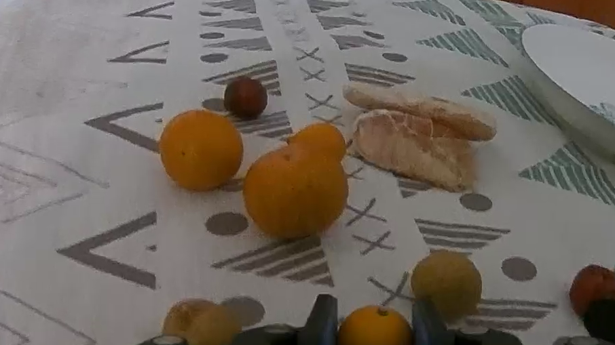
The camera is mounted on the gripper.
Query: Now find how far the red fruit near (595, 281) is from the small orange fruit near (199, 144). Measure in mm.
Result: about 185 mm
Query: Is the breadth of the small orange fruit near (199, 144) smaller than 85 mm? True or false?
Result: true
